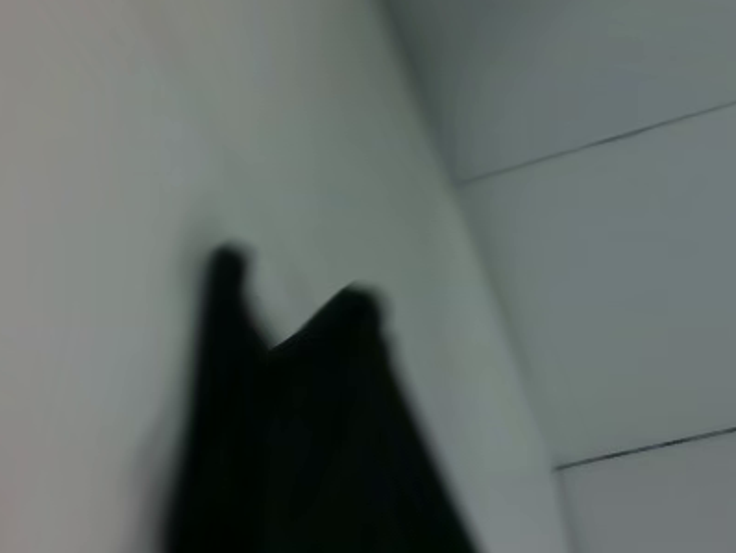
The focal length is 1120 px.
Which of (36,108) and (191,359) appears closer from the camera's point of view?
(36,108)

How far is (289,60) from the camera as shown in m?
0.539

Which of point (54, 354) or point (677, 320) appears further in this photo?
point (677, 320)

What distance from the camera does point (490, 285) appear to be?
1172 mm

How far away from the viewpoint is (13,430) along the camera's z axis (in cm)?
21.5

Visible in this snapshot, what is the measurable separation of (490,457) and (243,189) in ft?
1.515

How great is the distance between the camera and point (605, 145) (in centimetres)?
109.5

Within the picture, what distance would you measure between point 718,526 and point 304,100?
2.650 ft

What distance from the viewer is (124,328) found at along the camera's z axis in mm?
276

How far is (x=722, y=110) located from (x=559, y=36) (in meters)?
0.174

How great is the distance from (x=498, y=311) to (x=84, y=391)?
36.79 inches

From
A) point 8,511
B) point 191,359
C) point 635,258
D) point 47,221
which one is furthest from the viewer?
point 635,258

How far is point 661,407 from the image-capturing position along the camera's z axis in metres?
1.238

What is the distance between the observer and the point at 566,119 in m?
1.084

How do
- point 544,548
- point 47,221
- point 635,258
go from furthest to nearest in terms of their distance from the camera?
point 635,258 > point 544,548 > point 47,221

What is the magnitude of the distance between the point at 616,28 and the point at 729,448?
484 mm

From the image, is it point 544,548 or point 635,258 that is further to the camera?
point 635,258

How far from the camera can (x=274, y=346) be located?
382 mm

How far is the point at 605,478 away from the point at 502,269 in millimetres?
276

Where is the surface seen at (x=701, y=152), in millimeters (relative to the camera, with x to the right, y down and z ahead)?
(321, -119, 1098)

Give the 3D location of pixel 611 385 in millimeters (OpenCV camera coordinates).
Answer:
(265, 119, 1230)

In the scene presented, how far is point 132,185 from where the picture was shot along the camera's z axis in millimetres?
307

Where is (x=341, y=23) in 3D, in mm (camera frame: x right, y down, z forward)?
(-17, -158, 710)
